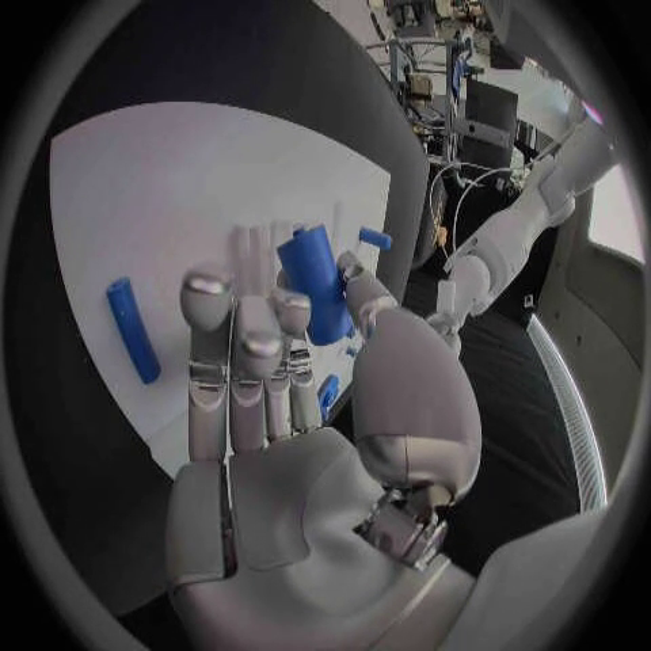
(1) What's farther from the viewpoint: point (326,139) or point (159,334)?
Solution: Point (326,139) sits farther back.
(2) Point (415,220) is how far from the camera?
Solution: 51 cm or so.
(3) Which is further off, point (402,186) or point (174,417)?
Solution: Point (402,186) is the farther one.
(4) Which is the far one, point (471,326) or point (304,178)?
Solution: Point (471,326) is the farther one.
